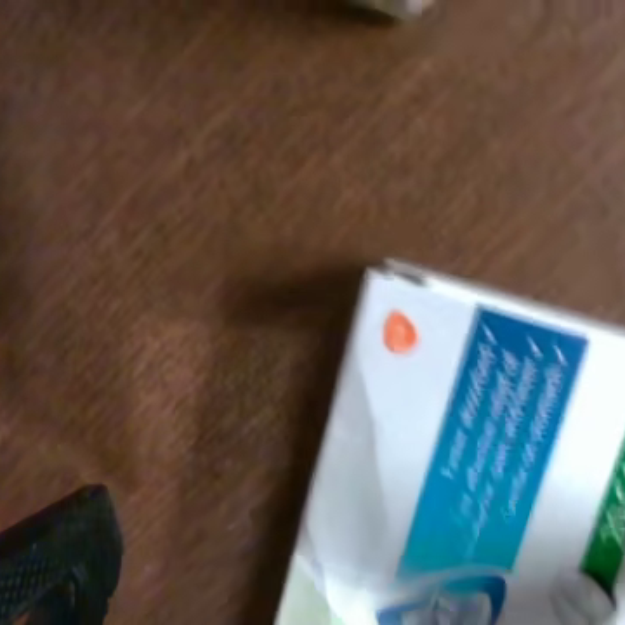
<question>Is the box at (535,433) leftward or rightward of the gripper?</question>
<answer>Right.</answer>
